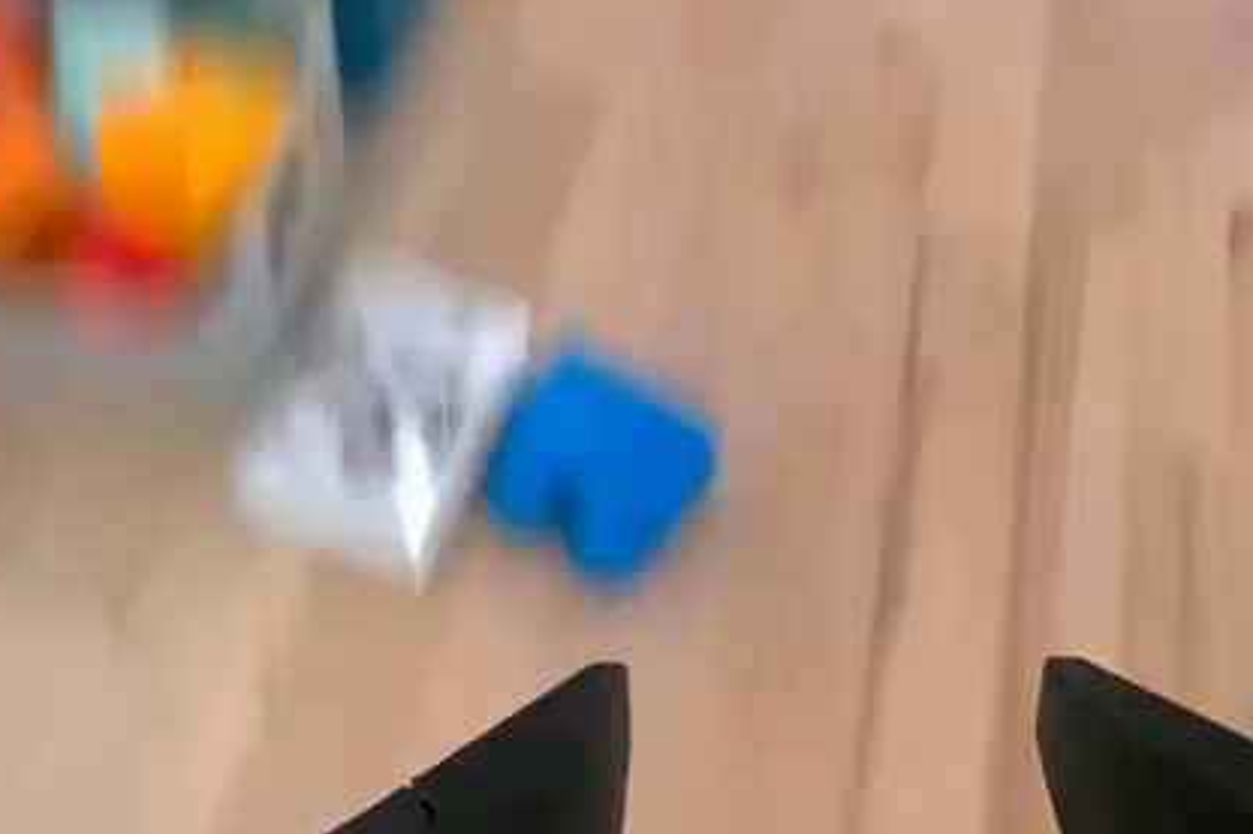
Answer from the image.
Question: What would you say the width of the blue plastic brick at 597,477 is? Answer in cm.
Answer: Around 6.4 cm across.

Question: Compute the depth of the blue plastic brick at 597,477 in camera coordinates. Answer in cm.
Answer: Somewhere near 31.0 cm.

